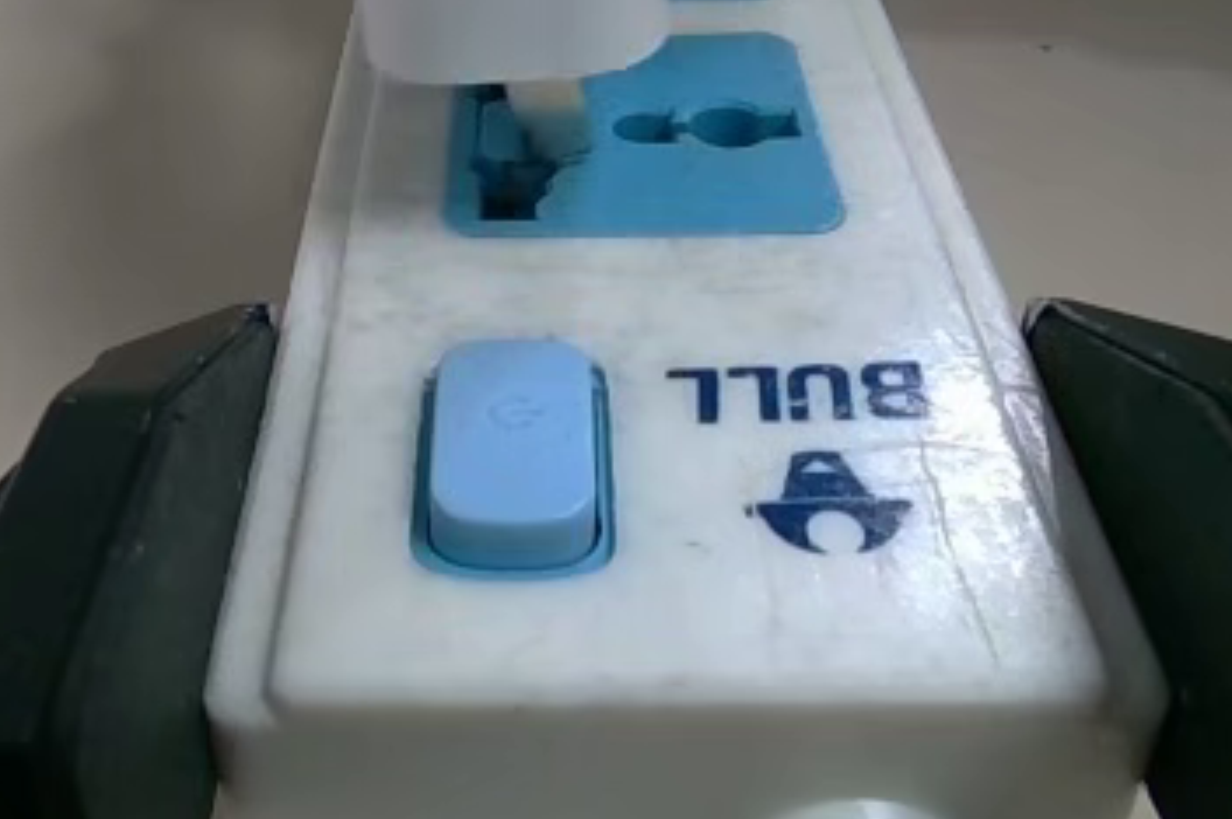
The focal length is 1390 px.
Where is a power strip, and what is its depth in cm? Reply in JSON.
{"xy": [845, 656], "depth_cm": 7.5}
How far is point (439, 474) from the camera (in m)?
0.08
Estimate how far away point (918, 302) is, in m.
0.10
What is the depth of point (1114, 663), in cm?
7.5
